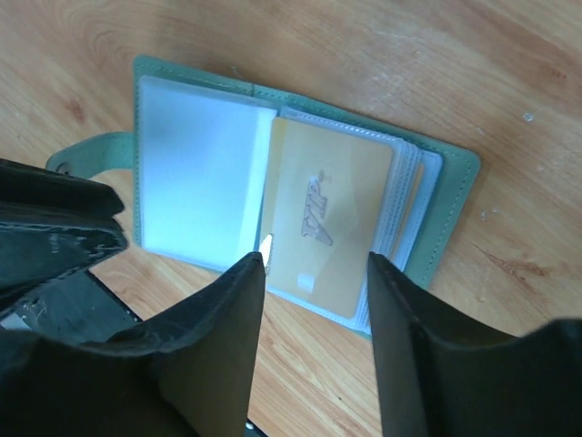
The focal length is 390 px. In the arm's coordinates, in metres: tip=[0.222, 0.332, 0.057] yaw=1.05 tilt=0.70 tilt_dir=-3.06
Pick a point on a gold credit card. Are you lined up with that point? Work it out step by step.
Gold credit card: at (327, 164)
Going straight down, the gripper lands at: (331, 236)
Gap right in the picture ≈ -0.001 m
Gap up in the picture ≈ 0.033 m
Picture right, in the arm's axes = (cos(yaw), sin(yaw)) = (cos(1.05), sin(1.05)) = (0.498, 0.867)
Picture up, in the arm's axes = (-sin(yaw), cos(yaw)) = (-0.867, 0.498)
Move = gap right × picture right + gap up × picture up = -0.001 × (0.498, 0.867) + 0.033 × (-0.867, 0.498) = (-0.029, 0.016) m
New position = tip + move = (0.222, 0.332) + (-0.029, 0.016) = (0.193, 0.348) m
Distance to move = √((-0.029)² + 0.016²) = 0.033 m
Lined up (within 0.02 m)? 0.033 ≥ 0.02, so no
